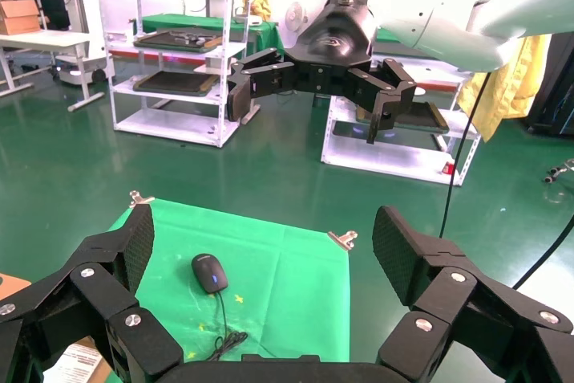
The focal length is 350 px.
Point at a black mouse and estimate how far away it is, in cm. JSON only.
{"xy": [207, 266], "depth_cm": 70.4}
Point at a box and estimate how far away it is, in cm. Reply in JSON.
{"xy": [10, 15], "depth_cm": 277.9}
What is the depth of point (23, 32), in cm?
292.3
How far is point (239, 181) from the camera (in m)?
2.087
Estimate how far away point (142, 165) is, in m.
2.202
